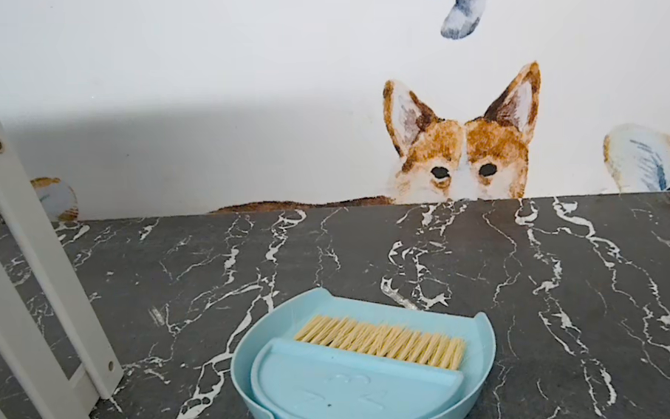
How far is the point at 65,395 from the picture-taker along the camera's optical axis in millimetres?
274

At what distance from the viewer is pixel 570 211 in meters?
0.42

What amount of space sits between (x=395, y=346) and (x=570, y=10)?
1.058ft

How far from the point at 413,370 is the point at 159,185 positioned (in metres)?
0.38

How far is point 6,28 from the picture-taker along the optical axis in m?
0.52

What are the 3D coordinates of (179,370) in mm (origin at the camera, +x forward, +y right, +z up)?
(317, -94, -95)

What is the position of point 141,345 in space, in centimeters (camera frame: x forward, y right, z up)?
(34.6, -12.5, -8.6)

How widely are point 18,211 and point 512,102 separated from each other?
0.38 metres

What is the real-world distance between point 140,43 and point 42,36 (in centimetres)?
8.5

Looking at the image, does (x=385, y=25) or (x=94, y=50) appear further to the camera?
(x=94, y=50)

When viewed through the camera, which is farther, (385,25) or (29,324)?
(385,25)

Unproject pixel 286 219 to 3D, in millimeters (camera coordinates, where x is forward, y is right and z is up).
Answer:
(486, -42, -12)

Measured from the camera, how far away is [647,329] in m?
0.28

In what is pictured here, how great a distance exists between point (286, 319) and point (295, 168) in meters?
0.23

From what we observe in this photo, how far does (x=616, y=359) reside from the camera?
10.27 inches

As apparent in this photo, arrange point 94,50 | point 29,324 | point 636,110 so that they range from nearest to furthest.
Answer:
point 29,324 → point 636,110 → point 94,50

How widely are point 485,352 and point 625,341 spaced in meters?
0.09

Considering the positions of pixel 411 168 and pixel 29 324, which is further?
pixel 411 168

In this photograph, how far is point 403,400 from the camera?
24.0 cm

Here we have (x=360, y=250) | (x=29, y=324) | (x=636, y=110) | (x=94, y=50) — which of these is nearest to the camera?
(x=29, y=324)

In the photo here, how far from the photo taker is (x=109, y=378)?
1.013 ft

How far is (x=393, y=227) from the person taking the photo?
1.452 feet

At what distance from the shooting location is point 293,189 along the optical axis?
1.752 ft
